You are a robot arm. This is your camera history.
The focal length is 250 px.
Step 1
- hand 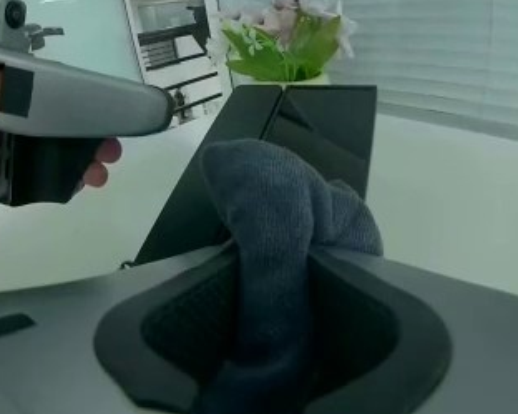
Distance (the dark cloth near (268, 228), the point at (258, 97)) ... 4.9 inches.
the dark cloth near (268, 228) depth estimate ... 4.1 inches.
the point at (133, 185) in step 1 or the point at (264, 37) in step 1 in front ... The point at (264, 37) in step 1.
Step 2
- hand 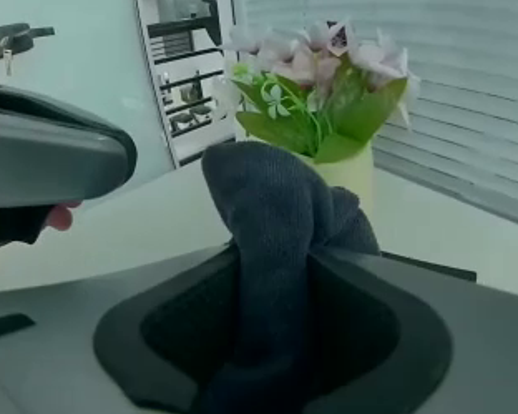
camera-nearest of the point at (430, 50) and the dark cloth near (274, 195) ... The dark cloth near (274, 195).
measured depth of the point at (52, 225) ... 4.7 inches.
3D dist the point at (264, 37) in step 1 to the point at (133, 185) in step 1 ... 9.7 inches.
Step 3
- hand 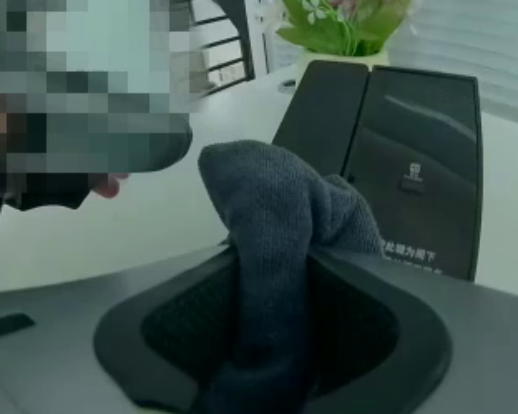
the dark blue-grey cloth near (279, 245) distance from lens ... 4.0 inches.
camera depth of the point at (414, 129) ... 4.8 inches.
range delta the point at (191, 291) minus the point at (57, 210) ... -6.3 inches.
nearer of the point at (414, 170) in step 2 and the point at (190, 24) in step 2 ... The point at (414, 170) in step 2.
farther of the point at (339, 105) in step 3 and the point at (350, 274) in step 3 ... The point at (339, 105) in step 3.
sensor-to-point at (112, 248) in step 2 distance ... 10.8 inches.
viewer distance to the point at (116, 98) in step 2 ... 43.8 inches.
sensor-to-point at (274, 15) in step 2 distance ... 12.9 inches.
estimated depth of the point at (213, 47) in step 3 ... 60.9 inches.
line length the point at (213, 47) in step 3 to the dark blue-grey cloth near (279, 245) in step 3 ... 73.9 inches.
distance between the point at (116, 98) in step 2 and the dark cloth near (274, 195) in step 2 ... 53.3 inches.
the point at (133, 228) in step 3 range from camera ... 8.6 inches.
